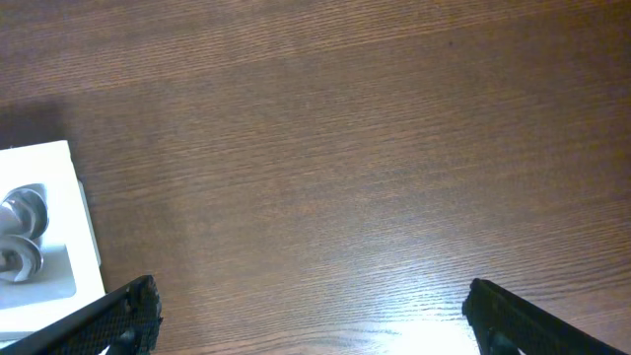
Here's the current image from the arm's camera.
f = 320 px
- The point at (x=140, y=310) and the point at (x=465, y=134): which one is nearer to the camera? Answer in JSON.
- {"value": "point at (x=140, y=310)"}
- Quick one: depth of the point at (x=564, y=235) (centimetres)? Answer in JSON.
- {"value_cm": 30.6}
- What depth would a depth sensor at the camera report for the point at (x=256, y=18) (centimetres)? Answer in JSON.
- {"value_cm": 28.5}
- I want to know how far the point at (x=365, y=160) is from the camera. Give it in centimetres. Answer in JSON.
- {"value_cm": 29.4}
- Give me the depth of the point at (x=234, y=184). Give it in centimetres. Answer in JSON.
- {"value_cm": 29.0}
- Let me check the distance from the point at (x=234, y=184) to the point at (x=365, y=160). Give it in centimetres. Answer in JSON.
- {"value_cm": 12.2}
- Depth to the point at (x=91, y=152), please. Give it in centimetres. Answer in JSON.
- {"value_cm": 28.3}
